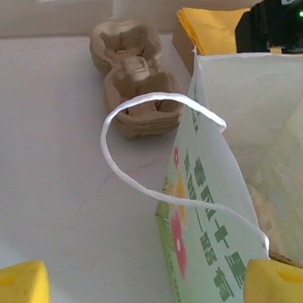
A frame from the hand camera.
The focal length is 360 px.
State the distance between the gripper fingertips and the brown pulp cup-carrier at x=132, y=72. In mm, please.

441 mm in a straight line.

